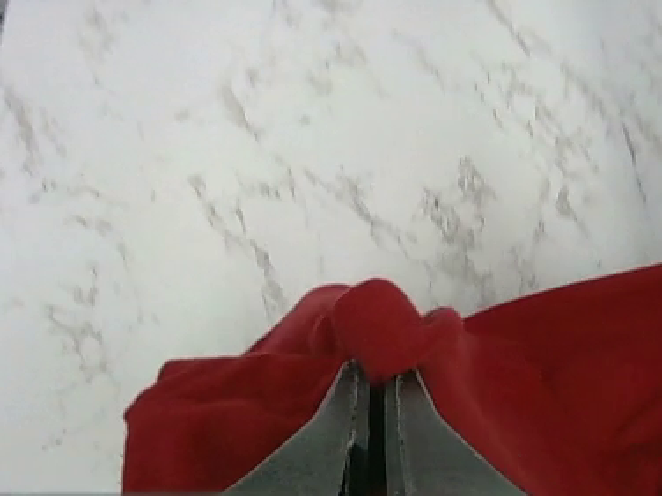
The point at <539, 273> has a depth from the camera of 561 mm.
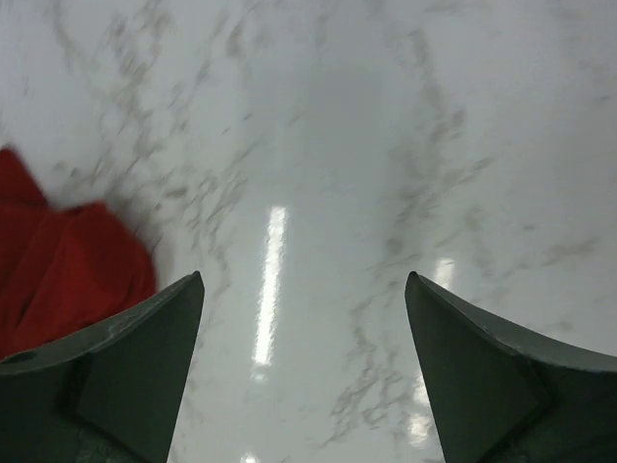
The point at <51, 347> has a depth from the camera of 82 mm.
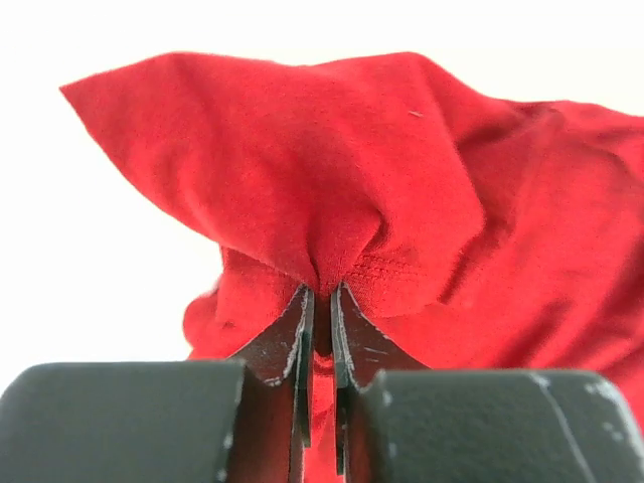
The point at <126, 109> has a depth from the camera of 142 mm.
